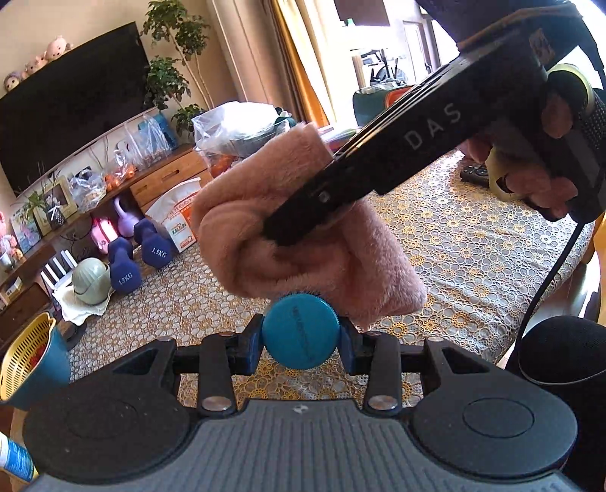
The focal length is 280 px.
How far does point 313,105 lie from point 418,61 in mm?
1538

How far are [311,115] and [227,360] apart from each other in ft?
5.627

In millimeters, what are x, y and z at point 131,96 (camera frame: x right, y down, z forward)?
(-1062, -983, 1363)

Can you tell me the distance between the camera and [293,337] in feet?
0.390

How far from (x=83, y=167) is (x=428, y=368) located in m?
2.062

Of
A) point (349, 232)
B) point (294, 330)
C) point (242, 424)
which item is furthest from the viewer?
point (349, 232)

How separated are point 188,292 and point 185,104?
1.652 m

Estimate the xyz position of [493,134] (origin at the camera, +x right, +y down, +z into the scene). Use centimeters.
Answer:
(9.8, -6.0, 11.0)

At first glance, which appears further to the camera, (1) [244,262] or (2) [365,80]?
(2) [365,80]

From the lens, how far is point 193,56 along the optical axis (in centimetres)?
142.4

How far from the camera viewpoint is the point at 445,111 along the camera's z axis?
0.085 m

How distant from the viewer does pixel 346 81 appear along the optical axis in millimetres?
1617

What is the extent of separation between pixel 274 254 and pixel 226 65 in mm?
1959

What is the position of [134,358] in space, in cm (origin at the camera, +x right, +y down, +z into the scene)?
(-5.2, 3.4, 7.4)

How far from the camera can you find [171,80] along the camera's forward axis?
4.443 ft

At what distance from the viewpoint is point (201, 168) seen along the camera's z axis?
1.620 m

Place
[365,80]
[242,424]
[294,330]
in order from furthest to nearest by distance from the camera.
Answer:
[365,80], [294,330], [242,424]

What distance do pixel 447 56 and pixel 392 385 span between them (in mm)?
3285

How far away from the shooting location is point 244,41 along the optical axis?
1.382 m

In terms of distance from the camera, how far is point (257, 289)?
0.159m

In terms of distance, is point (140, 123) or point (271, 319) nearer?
point (271, 319)

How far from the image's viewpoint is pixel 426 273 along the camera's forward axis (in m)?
0.313

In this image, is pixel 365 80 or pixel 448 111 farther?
pixel 365 80
